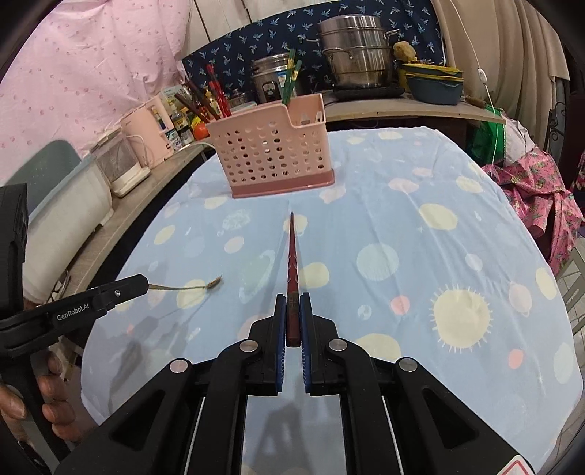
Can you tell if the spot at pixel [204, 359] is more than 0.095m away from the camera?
yes
